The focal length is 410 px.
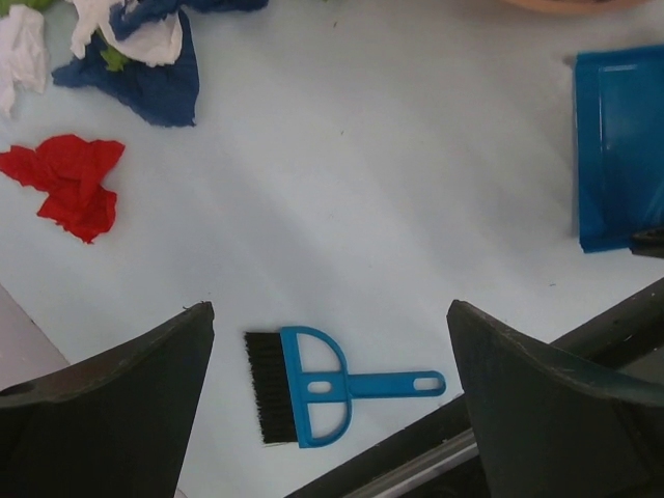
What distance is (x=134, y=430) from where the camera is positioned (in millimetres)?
94

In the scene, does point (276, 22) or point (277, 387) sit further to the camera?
point (277, 387)

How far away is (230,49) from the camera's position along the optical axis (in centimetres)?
28.6

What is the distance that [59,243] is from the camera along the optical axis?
13.37 inches

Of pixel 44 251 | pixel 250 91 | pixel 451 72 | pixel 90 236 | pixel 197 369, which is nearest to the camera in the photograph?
pixel 197 369

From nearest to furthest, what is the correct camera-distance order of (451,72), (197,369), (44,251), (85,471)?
(85,471) < (197,369) < (451,72) < (44,251)

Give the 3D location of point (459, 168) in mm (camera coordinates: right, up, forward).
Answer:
(86, 58, 281)

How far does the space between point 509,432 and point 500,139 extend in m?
0.221

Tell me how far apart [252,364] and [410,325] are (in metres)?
0.134

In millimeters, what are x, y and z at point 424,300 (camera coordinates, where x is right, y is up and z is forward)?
(67, -36, 305)

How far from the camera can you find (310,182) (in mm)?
298

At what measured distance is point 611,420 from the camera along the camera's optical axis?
0.212 feet

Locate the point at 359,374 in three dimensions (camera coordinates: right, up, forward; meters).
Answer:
(0.019, -0.098, 0.326)

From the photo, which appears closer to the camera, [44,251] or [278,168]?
[278,168]

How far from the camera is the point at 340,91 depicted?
281mm

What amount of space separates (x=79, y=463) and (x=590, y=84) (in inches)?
12.38

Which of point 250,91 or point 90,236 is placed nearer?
point 250,91

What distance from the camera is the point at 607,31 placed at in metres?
0.250

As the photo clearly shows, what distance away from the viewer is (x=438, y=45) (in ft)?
0.872

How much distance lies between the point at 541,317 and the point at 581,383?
24.4 centimetres

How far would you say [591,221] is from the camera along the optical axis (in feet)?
0.895

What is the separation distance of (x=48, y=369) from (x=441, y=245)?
1.219ft

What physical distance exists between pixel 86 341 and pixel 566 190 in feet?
1.332
